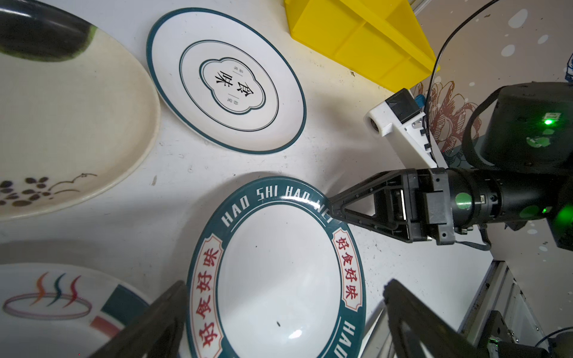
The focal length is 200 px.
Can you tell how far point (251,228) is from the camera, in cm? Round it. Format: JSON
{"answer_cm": 19}
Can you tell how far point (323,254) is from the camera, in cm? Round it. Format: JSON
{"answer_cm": 22}
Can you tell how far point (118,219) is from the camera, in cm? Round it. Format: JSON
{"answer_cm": 14}
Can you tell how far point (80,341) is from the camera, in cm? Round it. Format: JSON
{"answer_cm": 11}
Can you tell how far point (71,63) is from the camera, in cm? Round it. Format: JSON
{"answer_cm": 16}
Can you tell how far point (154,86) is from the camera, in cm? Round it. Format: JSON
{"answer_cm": 17}
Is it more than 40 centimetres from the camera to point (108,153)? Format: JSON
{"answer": false}
